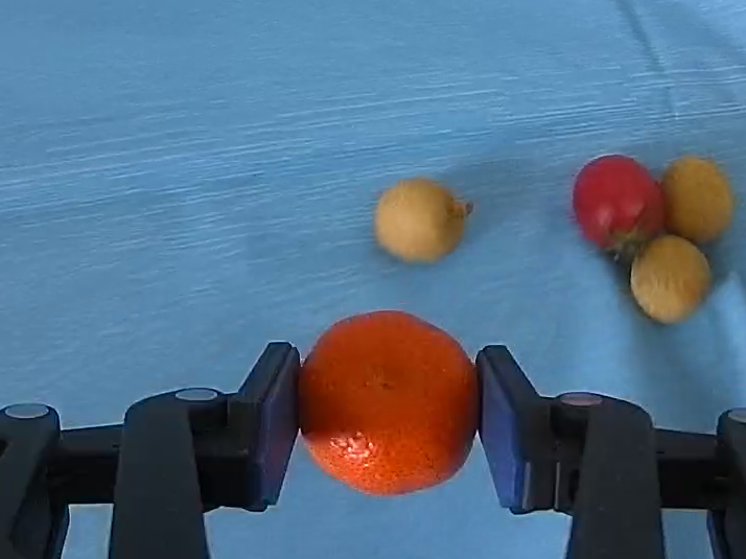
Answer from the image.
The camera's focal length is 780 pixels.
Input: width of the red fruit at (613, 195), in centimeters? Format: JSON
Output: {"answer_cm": 2.9}
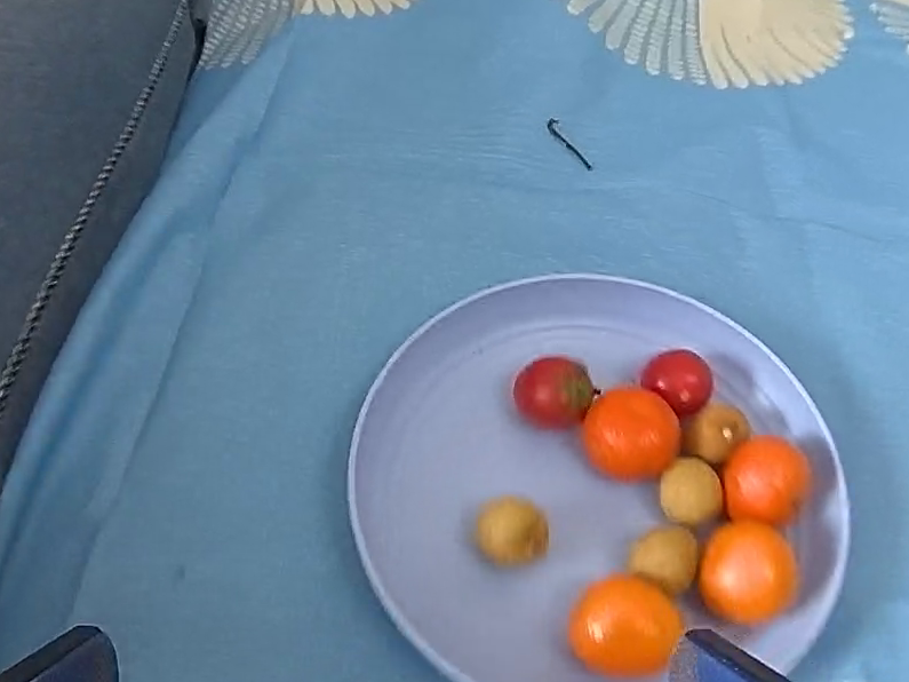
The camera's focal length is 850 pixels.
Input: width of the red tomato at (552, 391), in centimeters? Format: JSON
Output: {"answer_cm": 3.3}
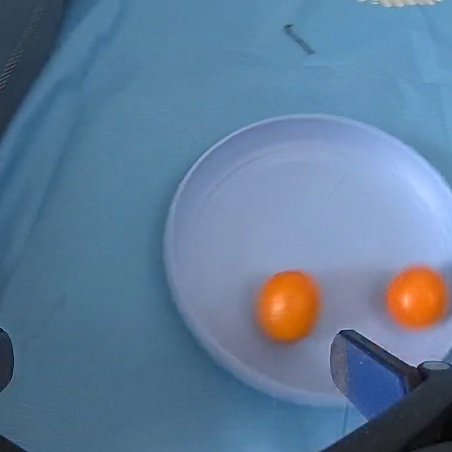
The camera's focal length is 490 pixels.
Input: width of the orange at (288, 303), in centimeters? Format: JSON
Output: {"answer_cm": 3.7}
